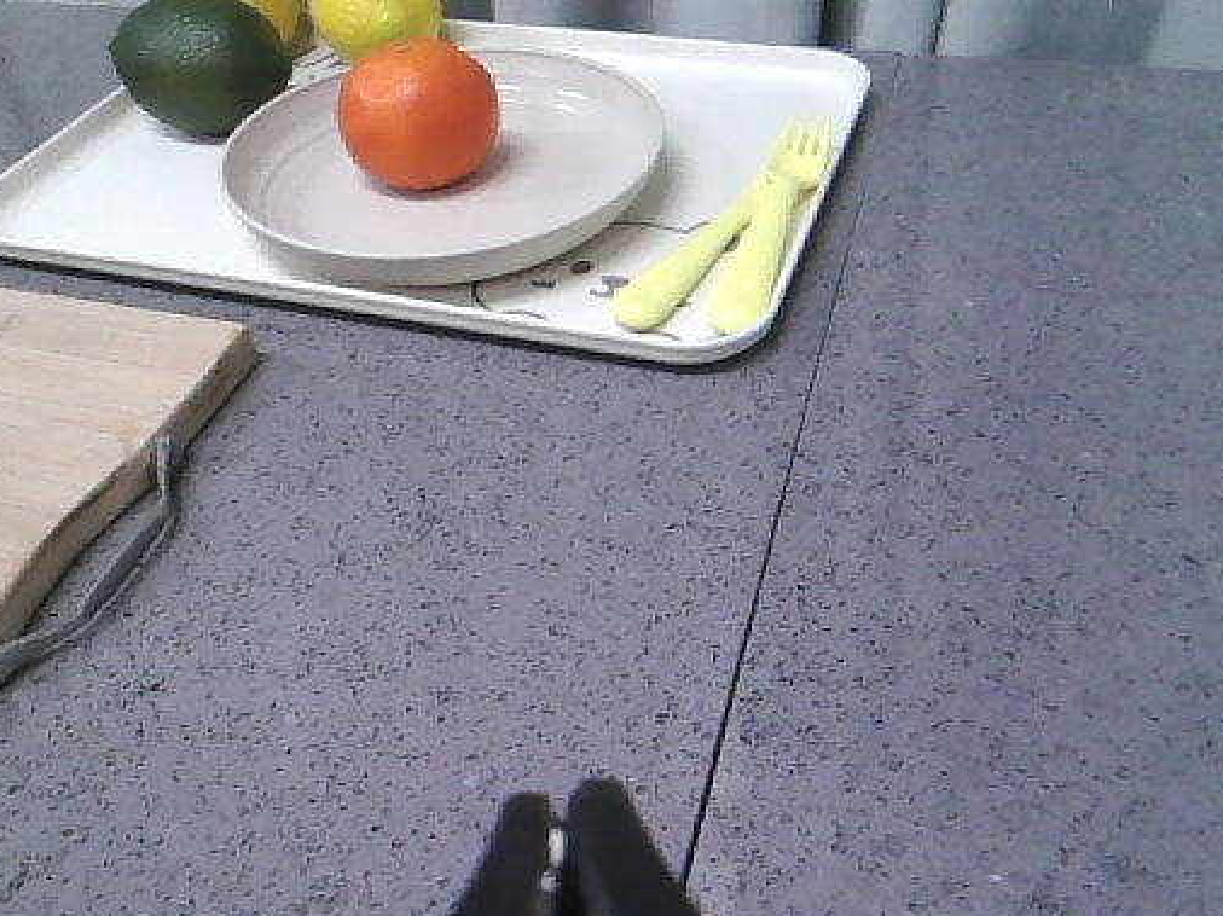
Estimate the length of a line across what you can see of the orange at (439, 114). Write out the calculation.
Actual size ~ 7.1 cm
Endpoints: (337, 114), (499, 114)
Apparent size = 499 - 337 = 162 px
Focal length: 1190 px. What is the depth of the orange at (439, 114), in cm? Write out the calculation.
Distance = focal length * actual size / apparent size = 1190 * 7.1 / 162 = 52.2 cm
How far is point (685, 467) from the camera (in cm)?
41.1
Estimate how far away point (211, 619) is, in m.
0.374
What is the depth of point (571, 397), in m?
0.442
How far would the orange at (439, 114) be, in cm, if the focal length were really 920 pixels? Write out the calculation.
Distance = focal length * actual size / apparent size = 920 * 7.1 / 162 = 40.3 cm
